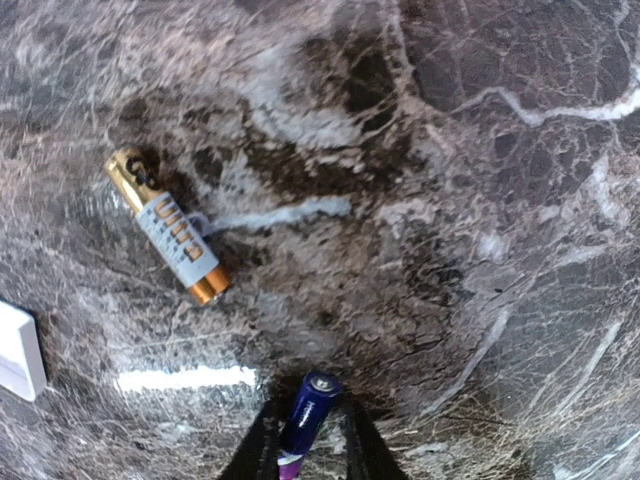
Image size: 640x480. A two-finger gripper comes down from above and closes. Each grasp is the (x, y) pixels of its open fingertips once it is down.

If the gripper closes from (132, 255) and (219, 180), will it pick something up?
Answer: Yes

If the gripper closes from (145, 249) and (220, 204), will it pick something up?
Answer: Yes

